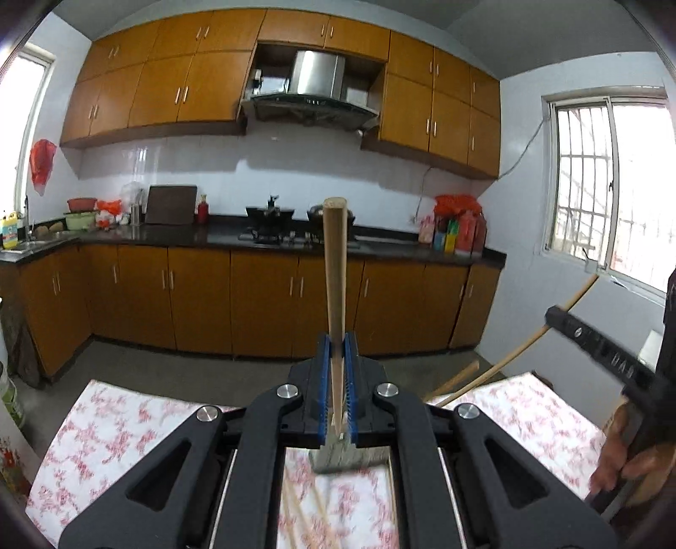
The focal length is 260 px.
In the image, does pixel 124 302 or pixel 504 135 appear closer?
pixel 124 302

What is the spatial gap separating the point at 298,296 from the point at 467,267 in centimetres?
117.5

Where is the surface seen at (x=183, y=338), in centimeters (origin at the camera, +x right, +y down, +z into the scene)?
(-94.9, 39.4, 138.2)

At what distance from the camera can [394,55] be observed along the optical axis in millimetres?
1322

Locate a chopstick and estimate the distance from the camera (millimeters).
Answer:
(335, 270), 91 millimeters

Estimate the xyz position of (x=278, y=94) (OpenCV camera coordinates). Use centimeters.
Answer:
(-33.5, -103.1, 121.0)

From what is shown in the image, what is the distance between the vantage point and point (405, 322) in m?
1.70

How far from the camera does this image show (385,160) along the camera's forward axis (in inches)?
75.24

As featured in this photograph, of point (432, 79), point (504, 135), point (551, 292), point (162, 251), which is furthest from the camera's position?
point (504, 135)

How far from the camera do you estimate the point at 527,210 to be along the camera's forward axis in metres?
1.53

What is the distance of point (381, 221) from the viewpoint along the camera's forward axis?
6.693 ft

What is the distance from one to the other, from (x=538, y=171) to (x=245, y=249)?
81.35 inches

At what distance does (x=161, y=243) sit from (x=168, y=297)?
31.9 cm

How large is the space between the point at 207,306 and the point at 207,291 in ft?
0.31

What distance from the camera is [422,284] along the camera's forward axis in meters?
1.63

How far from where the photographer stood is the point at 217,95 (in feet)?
3.89

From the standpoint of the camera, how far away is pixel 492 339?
180.9 centimetres

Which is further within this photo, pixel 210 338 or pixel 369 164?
pixel 369 164

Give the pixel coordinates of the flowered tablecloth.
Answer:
(127, 427)
